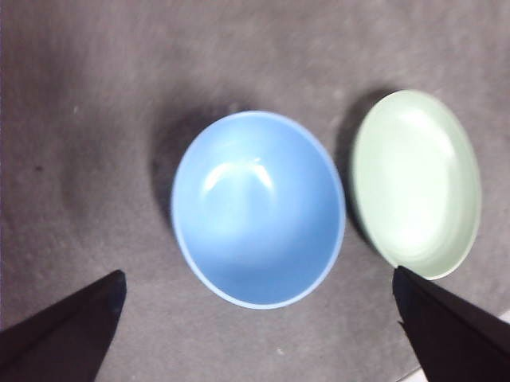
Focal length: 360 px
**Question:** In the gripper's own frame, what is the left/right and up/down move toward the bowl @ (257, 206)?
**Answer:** left by 0.004 m; down by 0.047 m

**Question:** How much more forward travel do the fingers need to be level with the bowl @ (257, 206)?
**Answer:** 0.173 m

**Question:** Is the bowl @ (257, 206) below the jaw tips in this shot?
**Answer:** no

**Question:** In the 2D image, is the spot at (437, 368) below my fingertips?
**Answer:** yes

